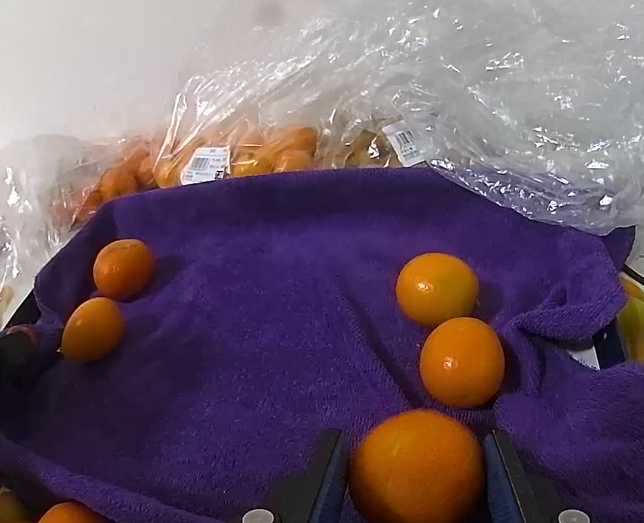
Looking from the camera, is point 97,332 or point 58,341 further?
point 58,341

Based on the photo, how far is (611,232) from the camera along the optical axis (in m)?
0.164

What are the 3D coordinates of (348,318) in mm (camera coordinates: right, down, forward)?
(12, 26, 188)

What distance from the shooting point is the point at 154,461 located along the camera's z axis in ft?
0.497

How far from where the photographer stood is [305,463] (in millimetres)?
137

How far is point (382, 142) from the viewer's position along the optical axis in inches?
10.58

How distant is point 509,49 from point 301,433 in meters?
0.248

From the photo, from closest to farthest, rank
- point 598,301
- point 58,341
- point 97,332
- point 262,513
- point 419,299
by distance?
point 262,513 < point 598,301 < point 419,299 < point 97,332 < point 58,341

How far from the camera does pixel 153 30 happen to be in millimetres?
397

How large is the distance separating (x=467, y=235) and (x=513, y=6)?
0.406 feet

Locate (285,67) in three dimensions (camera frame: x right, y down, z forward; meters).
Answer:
(-0.040, -0.173, 0.343)

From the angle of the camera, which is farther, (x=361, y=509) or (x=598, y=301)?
(x=598, y=301)

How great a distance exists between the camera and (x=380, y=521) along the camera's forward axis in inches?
3.63

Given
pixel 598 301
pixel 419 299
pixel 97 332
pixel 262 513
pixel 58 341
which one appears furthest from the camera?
pixel 58 341

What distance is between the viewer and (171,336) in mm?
210

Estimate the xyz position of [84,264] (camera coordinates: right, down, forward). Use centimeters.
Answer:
(-17.5, -0.6, 27.0)

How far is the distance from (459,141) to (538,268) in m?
0.096

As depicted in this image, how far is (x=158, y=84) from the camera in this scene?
0.434 metres

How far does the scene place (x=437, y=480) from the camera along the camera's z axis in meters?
0.089

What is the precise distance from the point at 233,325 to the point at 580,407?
0.161m

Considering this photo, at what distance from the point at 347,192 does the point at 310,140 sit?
10.4 centimetres

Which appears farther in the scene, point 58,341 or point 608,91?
point 58,341

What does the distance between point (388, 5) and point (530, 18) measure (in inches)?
7.02
